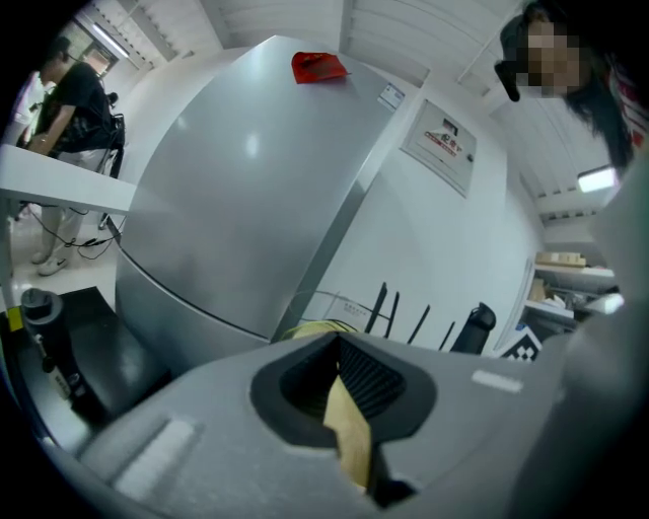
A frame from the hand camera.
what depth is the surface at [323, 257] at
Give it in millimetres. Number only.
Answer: 643
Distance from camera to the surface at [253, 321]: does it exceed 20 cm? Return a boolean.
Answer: True
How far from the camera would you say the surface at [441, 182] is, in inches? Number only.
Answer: 24.6
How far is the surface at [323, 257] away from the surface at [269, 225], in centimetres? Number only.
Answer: 37.0
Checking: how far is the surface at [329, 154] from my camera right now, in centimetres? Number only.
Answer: 29.7
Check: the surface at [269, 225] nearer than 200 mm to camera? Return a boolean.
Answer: False
